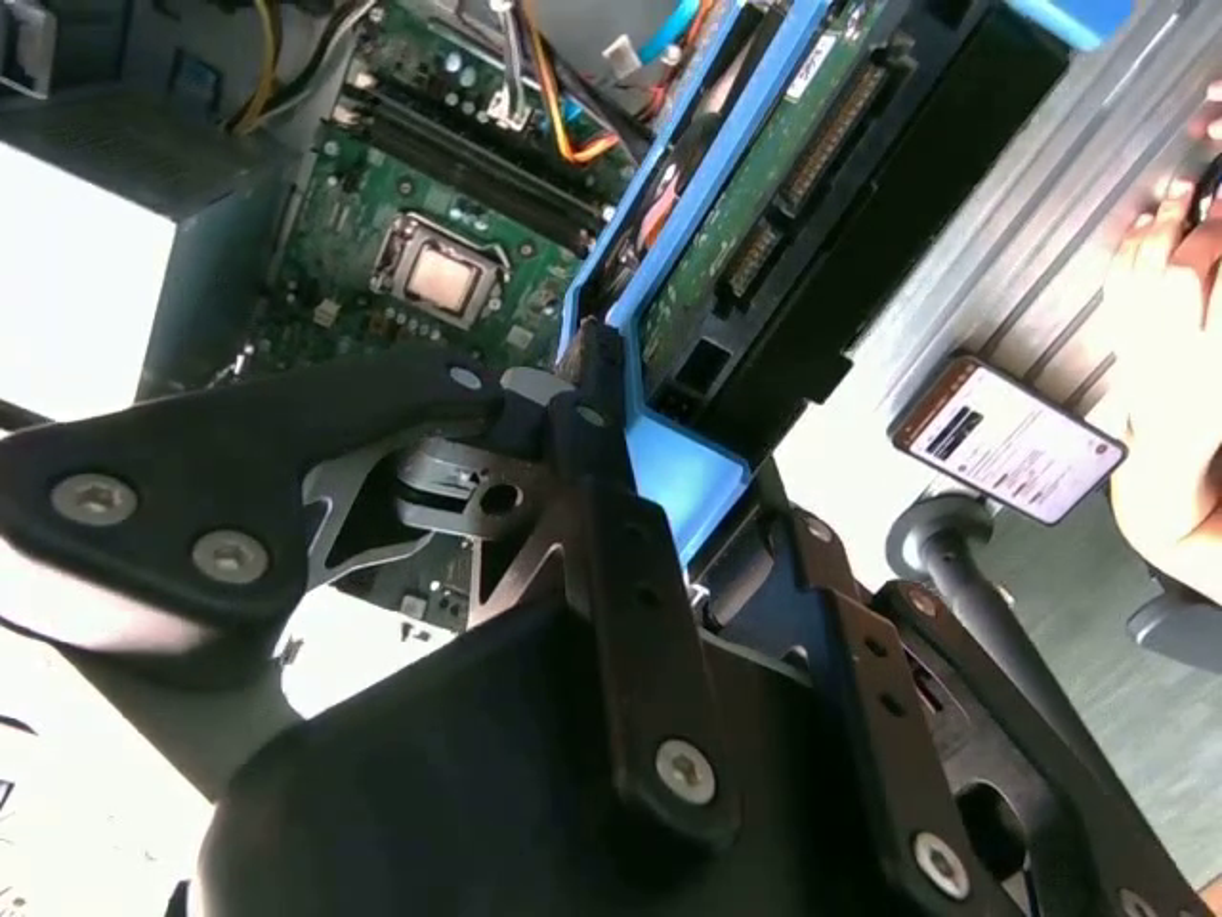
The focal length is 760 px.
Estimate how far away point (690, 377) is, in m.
0.130
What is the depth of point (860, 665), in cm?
8.8
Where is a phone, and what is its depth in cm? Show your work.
Pixel: (1005, 446)
Endpoints: (977, 491), (1034, 394)
Size in the image = √((1034 − 977)² + (491 − 394)²) = 113 px
Physical size ≈ 7.8 cm
Distance from the camera = focal length × physical size / size in the image = 760 × 7.8 / 113 = 52.5 cm
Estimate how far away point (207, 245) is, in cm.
33.8
